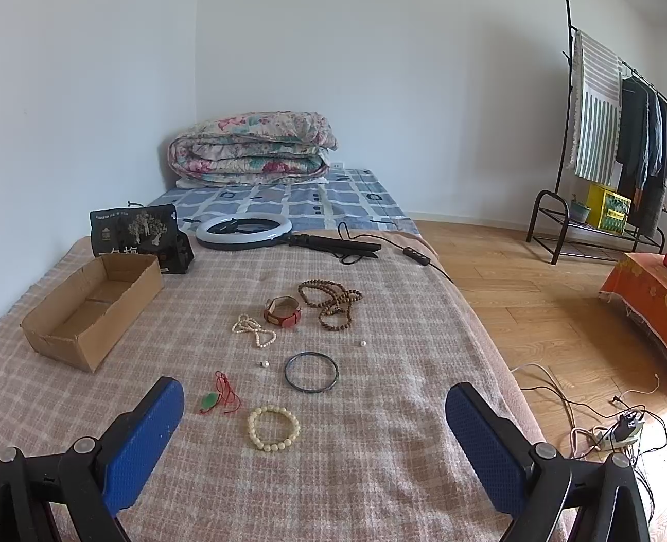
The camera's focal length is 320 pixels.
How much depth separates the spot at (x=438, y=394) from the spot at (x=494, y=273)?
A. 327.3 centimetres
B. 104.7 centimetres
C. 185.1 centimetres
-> B.
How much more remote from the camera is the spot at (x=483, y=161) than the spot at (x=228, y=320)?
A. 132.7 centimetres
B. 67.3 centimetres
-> A.
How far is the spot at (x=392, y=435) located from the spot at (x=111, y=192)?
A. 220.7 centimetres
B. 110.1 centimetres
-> B.
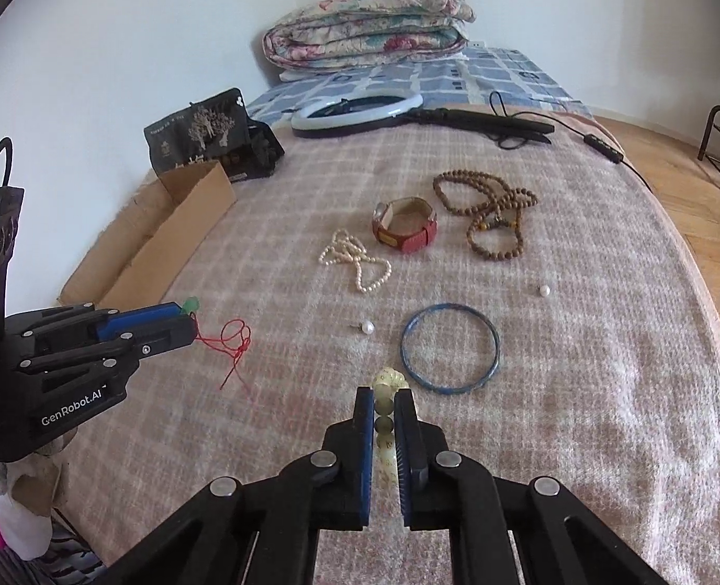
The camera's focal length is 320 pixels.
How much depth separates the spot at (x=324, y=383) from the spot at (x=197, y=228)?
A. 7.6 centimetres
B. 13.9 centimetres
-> B.
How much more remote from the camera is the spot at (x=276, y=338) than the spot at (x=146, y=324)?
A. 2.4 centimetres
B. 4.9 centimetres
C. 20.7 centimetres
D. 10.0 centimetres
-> D.
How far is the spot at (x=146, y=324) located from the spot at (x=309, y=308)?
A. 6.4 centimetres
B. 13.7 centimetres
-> B.
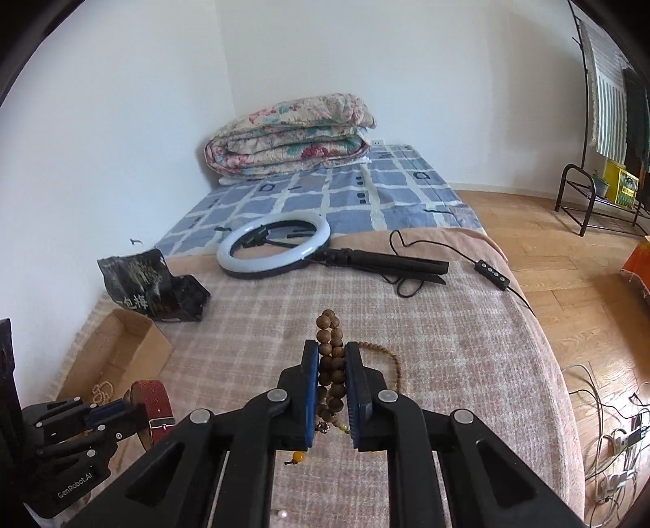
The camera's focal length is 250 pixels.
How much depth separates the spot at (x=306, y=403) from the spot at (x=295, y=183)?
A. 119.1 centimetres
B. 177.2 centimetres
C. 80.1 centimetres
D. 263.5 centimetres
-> C.
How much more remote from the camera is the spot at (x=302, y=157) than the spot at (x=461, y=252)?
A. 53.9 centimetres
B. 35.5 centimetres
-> A.
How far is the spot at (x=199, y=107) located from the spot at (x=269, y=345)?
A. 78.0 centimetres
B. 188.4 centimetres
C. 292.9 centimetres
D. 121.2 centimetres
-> D.
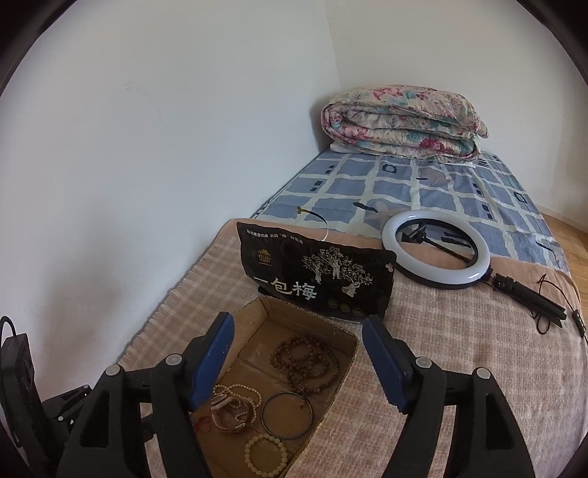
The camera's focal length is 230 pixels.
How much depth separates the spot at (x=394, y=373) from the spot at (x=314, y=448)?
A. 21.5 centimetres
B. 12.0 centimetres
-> B.
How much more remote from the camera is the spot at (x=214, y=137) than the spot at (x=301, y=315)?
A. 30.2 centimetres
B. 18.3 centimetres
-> B.
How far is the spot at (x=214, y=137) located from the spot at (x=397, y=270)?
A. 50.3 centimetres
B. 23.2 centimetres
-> A.
